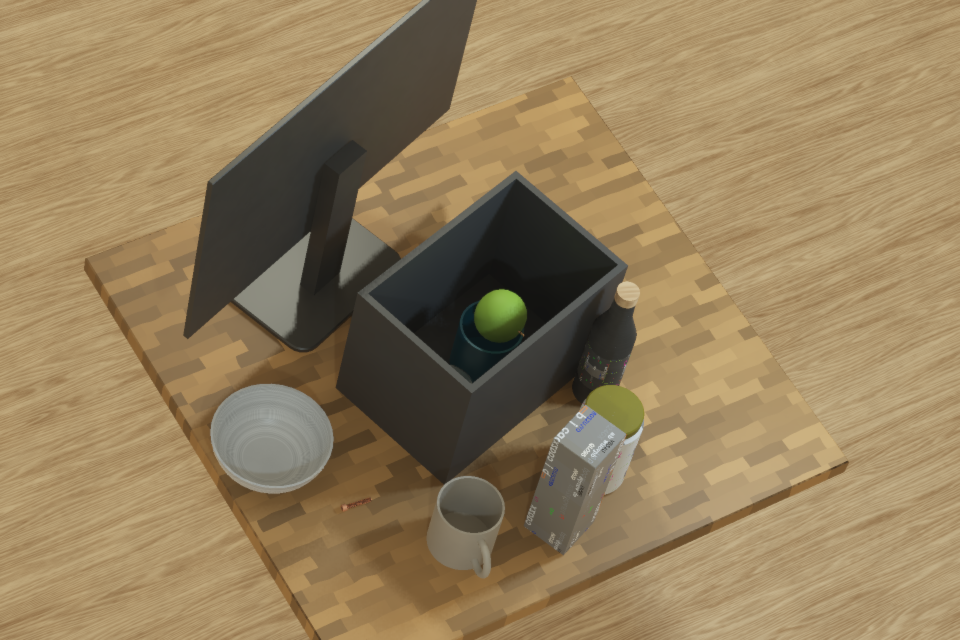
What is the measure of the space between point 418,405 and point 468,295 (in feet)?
0.947

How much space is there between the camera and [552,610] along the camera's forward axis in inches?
197.53

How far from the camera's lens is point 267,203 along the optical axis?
404.6cm

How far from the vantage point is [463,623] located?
4.099 meters

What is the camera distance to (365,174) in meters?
4.284

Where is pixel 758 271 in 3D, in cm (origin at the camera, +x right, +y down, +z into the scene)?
(46.9, -8.2, 545.7)

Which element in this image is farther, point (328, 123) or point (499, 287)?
point (499, 287)

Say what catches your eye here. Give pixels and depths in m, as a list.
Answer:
- box (574,479): 4.051 m
- bowl (271,438): 4.203 m

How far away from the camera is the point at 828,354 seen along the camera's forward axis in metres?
5.383

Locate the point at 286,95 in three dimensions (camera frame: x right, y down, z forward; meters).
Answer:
(-0.329, -0.381, 5.505)

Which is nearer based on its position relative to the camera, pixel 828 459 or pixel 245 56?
pixel 828 459

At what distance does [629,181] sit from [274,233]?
63.0 centimetres

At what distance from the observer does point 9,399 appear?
16.641 feet

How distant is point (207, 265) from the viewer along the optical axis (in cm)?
400.9

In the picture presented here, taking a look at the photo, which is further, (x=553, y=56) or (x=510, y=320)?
(x=553, y=56)

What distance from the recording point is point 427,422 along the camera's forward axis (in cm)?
415.1

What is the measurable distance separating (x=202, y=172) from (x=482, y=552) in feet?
4.881

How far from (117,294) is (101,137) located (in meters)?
1.137
